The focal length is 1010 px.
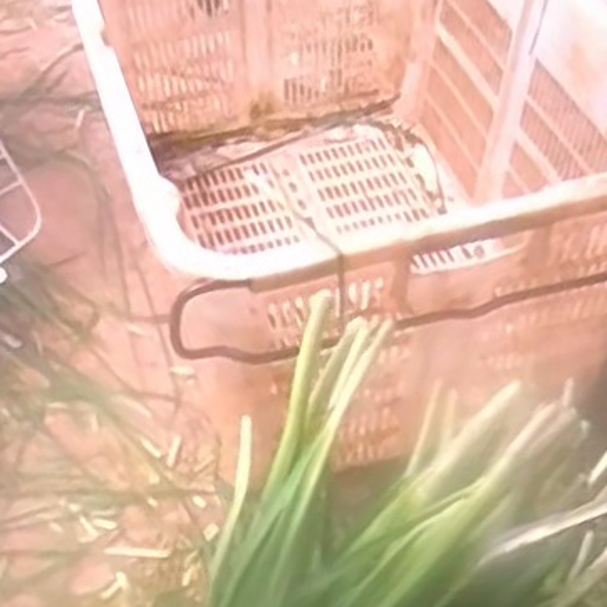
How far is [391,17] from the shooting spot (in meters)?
1.428

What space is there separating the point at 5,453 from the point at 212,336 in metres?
0.412

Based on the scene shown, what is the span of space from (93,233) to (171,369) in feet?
0.881

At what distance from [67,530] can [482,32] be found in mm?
786

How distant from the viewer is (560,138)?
1.145 m

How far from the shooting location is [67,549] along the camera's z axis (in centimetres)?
99.7

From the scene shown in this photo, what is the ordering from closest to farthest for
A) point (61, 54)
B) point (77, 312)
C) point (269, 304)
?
point (269, 304) < point (77, 312) < point (61, 54)

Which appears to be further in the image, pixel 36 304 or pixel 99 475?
pixel 36 304

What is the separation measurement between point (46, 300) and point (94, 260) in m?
0.103

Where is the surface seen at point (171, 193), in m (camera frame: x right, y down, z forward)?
(-0.104, -0.087, 0.797)

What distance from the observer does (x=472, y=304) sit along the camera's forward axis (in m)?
0.864

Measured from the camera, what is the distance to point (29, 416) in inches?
44.72

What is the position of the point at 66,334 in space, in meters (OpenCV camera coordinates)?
(-0.291, 0.038, 1.226)

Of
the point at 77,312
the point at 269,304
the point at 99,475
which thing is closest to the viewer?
the point at 269,304

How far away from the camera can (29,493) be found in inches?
41.57

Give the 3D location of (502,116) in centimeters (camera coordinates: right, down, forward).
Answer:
(23.5, -22.1, 120.8)

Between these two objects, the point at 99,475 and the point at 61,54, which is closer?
the point at 99,475

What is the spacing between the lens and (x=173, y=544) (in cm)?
99.8

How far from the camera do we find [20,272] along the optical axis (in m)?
1.265

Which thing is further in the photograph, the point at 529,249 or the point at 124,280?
the point at 124,280

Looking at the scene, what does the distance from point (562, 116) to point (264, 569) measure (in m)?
0.809

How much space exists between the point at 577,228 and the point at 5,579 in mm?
636

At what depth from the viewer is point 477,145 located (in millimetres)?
1349
